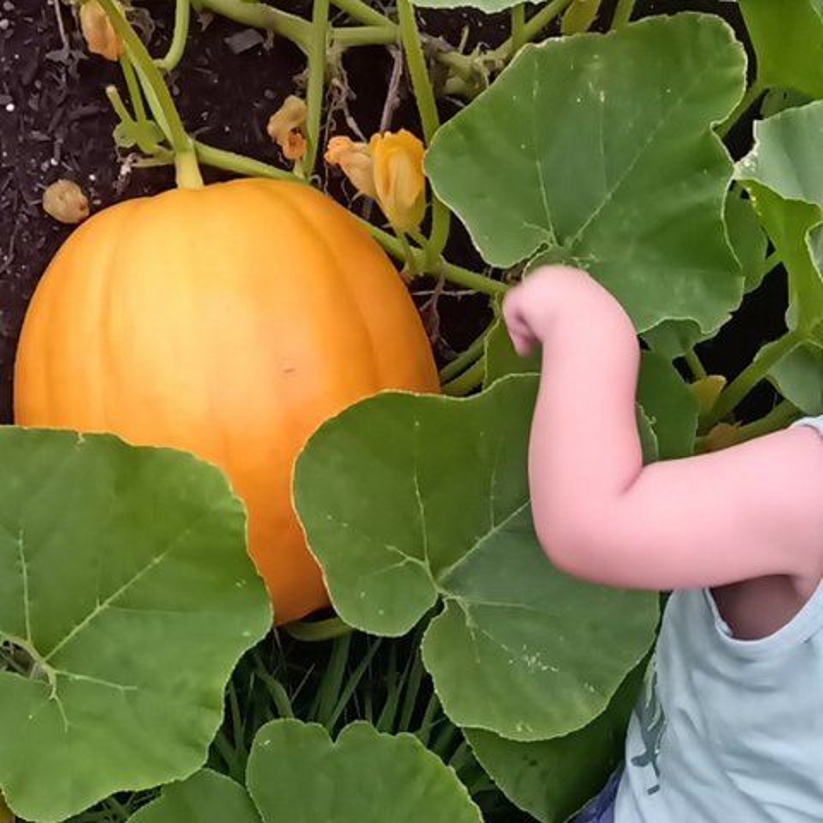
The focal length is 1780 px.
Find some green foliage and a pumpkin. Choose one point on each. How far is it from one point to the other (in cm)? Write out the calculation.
Green foliage: pixel (460, 559), depth ≈ 125.2 cm
Pumpkin: pixel (222, 342), depth ≈ 126.3 cm
Difference across the image ≈ 22.8 cm
Depth difference = 126.3 − 125.2 = 1.1 cm
Total distance = √(difference across the image² + depth difference²) = √(22.8² + 1.1²) = 22.8 cm
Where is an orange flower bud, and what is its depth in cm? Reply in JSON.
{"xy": [400, 177], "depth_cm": 125.4}
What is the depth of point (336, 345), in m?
1.294
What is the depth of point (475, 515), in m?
1.249
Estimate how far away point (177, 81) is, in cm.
150.9
